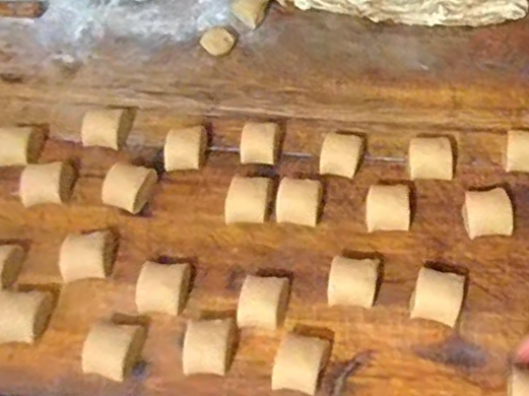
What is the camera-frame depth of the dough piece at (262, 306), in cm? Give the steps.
Edges: (262, 276), (263, 329)
Real span across the view ≈ 6.1 cm
Apparent span = √((263 − 262)² + (329 − 276)²) = 53 px
Focal length ≈ 600 px
Distance from the camera = focal length × real span ÷ apparent span = 600 × 6.1 ÷ 53 = 69.1 cm
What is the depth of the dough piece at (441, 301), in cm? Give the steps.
Edges: (451, 272), (438, 323)
Real span across the view ≈ 6.0 cm
Apparent span = √((451 − 438)² + (323 − 272)²) = 53 px
Distance from the camera = focal length × real span ÷ apparent span = 600 × 6.0 ÷ 53 = 67.9 cm
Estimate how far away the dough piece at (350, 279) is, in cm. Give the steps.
Edges: (327, 281), (377, 281)
Real span across the view ≈ 5.9 cm
Apparent span = 377 − 327 = 50 px
Distance from the camera = focal length × real span ÷ apparent span = 600 × 5.9 ÷ 50 = 70.8 cm
